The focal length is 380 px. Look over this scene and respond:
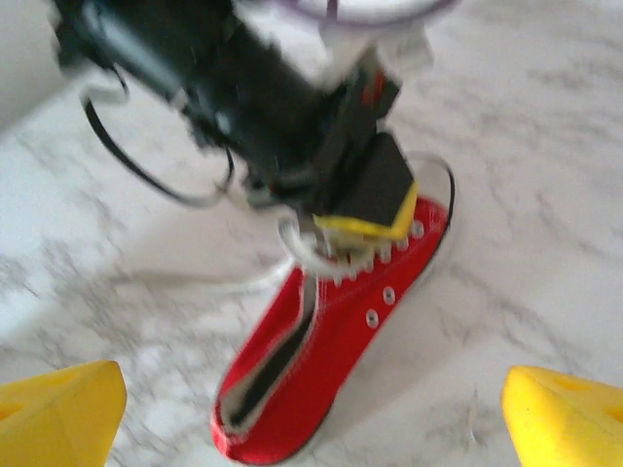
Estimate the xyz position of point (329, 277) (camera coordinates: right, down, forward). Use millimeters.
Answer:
(11, 24, 224)

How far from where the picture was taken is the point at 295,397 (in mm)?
200

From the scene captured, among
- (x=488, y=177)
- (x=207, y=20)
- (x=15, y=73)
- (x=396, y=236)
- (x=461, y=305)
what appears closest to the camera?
(x=207, y=20)

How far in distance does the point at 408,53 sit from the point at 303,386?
19.9 centimetres

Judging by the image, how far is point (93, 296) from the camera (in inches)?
12.18

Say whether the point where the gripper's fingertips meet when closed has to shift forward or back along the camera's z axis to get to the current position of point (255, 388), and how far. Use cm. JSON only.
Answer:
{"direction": "forward", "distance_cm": 10.5}

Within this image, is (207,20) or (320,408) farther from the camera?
(320,408)

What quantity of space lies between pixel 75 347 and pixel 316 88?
0.255 meters

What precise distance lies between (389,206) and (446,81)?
28.2cm

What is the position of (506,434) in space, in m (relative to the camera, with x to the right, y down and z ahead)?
(0.111, 0.113, 0.216)

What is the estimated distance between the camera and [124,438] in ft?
0.789

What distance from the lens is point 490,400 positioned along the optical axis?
227 millimetres

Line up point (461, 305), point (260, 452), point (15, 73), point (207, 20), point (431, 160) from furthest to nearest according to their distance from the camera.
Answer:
point (15, 73) > point (431, 160) > point (461, 305) > point (260, 452) > point (207, 20)

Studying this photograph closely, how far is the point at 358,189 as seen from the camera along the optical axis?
0.202 meters

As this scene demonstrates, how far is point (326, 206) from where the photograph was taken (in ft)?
0.661

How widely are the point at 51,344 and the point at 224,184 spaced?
7.54 inches

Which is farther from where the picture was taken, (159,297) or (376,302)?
(159,297)

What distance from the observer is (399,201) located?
0.218 m

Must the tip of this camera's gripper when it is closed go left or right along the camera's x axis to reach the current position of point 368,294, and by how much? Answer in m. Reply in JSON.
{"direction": "right", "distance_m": 0.034}

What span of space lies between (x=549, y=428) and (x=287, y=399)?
5.62 inches

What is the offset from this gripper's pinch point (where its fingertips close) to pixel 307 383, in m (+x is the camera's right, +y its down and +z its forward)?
(-0.003, 0.043, 0.111)

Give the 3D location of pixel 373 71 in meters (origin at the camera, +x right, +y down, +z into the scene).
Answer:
(0.031, -0.082, 0.188)

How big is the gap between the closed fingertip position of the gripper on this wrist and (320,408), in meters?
0.124

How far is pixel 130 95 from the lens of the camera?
1.607 feet

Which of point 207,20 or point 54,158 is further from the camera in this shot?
point 54,158

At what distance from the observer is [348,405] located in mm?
236

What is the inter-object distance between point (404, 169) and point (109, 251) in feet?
0.867
